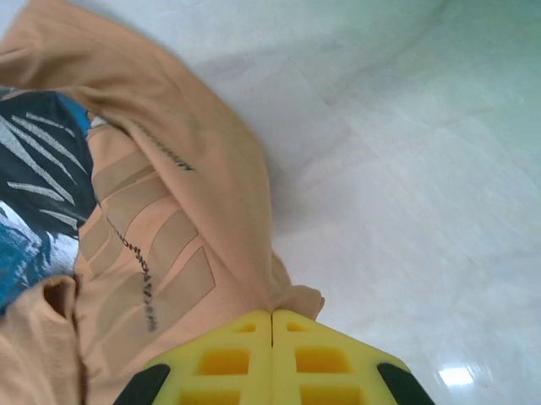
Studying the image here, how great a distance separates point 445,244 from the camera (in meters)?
0.200

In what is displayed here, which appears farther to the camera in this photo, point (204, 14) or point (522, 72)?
point (204, 14)

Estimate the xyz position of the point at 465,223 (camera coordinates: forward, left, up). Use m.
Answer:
(0.197, -0.119, -0.012)

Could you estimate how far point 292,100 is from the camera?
21.3cm

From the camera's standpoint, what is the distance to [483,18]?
190 millimetres

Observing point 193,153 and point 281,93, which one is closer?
point 193,153

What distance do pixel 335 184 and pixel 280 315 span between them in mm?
138

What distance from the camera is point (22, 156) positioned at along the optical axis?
0.183 metres

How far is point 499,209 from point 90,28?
0.967 feet

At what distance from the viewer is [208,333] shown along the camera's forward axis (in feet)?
0.249

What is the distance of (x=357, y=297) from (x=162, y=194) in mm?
135

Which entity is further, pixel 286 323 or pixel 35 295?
pixel 35 295

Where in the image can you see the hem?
(292,299)

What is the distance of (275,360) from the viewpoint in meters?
0.064

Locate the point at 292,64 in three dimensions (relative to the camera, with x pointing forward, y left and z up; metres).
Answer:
(0.212, -0.016, 0.089)

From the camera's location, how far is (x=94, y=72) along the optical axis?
232 mm

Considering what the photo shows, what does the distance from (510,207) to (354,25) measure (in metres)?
0.144

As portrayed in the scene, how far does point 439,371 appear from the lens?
0.204m
